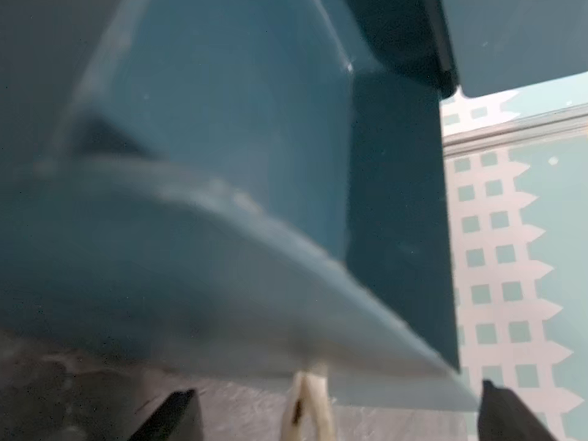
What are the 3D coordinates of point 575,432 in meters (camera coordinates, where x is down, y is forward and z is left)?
(0.274, 0.558, -0.393)

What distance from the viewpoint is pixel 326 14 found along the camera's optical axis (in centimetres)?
22.7

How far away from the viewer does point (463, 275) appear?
712mm

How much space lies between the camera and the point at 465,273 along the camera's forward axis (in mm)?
712

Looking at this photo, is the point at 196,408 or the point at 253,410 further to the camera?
the point at 253,410

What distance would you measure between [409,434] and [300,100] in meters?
0.249

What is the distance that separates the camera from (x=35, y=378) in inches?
3.43

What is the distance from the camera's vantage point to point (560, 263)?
2.100 feet

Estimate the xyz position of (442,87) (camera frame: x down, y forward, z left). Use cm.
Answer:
(-7.5, 23.2, -8.9)

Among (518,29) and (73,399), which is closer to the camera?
(73,399)

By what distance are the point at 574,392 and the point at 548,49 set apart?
0.567m

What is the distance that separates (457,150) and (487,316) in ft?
0.999

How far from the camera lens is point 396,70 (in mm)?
250

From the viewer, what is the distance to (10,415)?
0.083m

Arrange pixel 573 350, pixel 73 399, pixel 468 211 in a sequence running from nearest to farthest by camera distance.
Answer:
pixel 73 399 < pixel 573 350 < pixel 468 211

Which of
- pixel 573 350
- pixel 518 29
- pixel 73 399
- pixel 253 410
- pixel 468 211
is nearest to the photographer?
pixel 73 399

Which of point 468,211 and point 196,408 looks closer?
point 196,408

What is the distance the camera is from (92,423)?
9.6 centimetres

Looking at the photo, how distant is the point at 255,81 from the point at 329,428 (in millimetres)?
115

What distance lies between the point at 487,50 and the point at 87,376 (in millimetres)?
204

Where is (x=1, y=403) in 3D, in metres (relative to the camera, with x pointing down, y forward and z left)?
(0.030, 0.082, 0.052)

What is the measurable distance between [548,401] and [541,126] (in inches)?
17.28

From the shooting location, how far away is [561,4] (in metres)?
0.166
